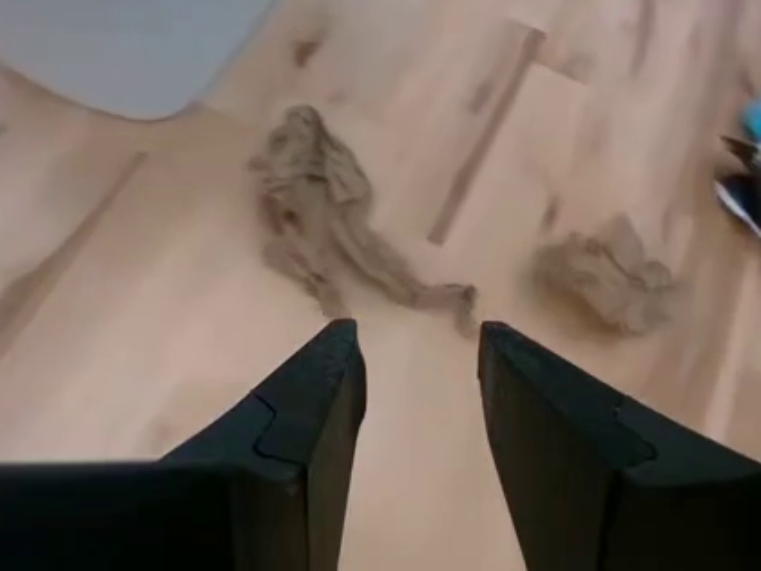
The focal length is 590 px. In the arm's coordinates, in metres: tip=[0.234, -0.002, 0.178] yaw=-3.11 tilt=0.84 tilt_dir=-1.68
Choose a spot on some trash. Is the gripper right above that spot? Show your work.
Trash: pixel (597, 269)
Spot straight below the gripper: (331, 475)
Gap right in the image ≈ 0.152 m
Gap up in the image ≈ 0.115 m
Image right, in the arm's axes = (cos(yaw), sin(yaw)) = (cos(-3.11), sin(-3.11)) = (-1.000, -0.032)
Image up, in the arm's axes = (-sin(yaw), cos(yaw)) = (0.032, -1.000)
Move = gap right × image right + gap up × image up = 0.152 × (-1.000, -0.032) + 0.115 × (0.032, -1.000) = (-0.148, -0.120) m
Goal = tip + move = (0.234, -0.002) + (-0.148, -0.120) = (0.086, -0.122) m
Distance to move = √((-0.148)² + (-0.120)²) = 0.191 m
Lined up (within 0.02 m)? 0.191 ≥ 0.02, so no
